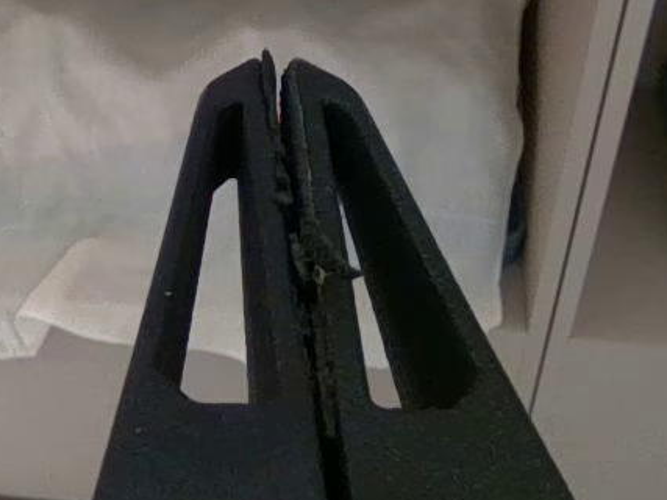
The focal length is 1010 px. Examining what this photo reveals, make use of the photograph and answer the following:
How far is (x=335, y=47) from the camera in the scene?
81.5 cm

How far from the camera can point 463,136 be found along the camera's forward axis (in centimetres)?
84.6

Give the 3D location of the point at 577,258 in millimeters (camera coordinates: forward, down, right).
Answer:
(805, 4, 181)

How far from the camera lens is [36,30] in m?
0.820

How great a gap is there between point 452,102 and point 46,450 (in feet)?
1.885

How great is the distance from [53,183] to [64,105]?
0.260 ft

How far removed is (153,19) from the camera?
83.6 centimetres

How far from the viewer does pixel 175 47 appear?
0.816 m

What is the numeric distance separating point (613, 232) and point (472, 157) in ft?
0.592

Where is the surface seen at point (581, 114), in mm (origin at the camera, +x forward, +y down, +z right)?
(712, -94, 166)

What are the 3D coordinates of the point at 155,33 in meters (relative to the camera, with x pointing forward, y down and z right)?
(0.825, -0.181, -0.149)

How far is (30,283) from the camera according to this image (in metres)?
0.894

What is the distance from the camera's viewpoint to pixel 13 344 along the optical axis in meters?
0.905

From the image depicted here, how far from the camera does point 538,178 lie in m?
0.847

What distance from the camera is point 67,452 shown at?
107.3 centimetres
